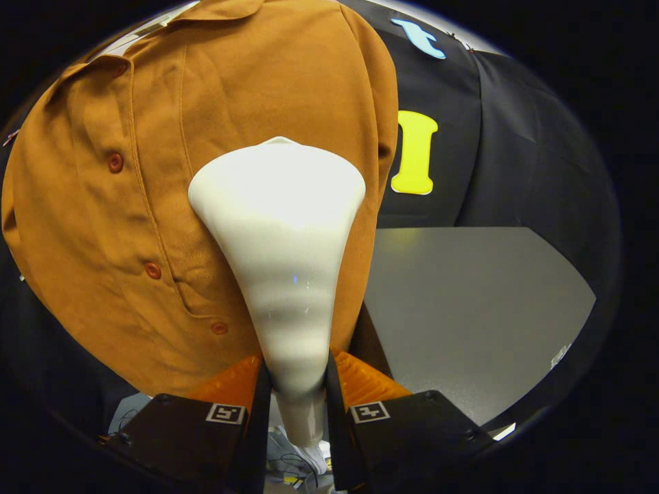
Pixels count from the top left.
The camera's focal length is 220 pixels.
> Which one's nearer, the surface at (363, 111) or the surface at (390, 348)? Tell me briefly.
The surface at (363, 111) sits closer.
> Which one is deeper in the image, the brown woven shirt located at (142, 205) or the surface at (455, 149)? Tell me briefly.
It would be the surface at (455, 149).
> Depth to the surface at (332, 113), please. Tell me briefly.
I'd say 4.5 inches.
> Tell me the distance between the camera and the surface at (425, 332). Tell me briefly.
Depth: 6.3 inches.
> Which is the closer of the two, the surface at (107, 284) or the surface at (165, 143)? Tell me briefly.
The nearer one is the surface at (165, 143).
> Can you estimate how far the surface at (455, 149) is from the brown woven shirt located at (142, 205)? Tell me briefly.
It's about 35.1 inches.
